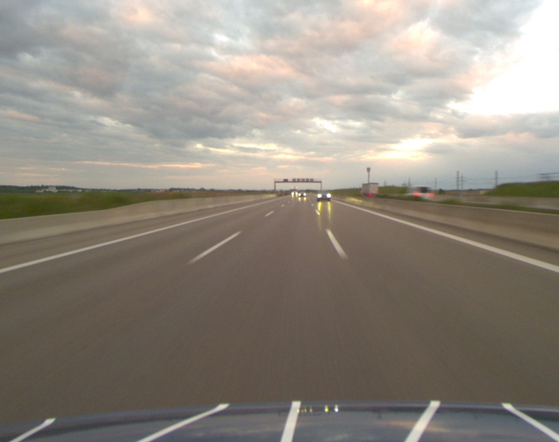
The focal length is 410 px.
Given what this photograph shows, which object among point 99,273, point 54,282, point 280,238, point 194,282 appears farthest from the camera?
point 280,238

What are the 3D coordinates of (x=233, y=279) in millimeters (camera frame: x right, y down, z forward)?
(-860, 1111, 8034)

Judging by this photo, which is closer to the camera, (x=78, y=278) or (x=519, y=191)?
(x=78, y=278)

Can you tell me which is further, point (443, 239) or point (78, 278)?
point (443, 239)

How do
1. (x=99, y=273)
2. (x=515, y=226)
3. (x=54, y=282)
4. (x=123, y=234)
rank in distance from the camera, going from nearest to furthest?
(x=54, y=282) → (x=99, y=273) → (x=515, y=226) → (x=123, y=234)

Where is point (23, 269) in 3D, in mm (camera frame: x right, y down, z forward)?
(-5980, 1116, 9985)

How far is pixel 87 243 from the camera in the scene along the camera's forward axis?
1520cm

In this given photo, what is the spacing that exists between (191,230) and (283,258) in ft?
31.7

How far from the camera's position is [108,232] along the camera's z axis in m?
19.0

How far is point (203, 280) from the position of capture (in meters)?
8.03

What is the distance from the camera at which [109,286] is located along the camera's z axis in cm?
790

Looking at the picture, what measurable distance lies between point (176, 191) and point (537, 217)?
37.8m

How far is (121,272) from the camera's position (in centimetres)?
928

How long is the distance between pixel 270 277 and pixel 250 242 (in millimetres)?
5977

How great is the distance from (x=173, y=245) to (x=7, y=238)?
5791mm

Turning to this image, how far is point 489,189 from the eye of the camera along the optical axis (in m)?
63.3

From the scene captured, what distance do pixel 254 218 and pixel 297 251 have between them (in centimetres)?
1478

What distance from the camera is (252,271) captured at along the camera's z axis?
8.84 meters

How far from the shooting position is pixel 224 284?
769 cm

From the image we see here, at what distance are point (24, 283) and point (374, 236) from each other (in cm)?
1022

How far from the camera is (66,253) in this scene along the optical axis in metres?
12.5

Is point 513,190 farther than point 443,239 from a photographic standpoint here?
Yes

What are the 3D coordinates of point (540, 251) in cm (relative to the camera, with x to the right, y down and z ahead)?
(620, 71, 953)
